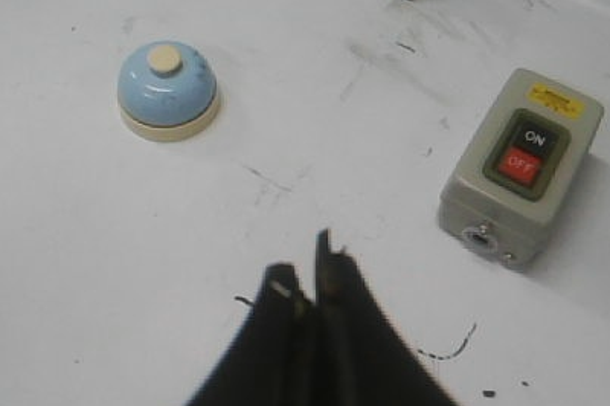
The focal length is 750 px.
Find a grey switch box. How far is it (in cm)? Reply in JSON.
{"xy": [508, 185], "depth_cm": 38.6}
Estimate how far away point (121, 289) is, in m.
0.399
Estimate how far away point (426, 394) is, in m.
0.076
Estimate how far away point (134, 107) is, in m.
0.444
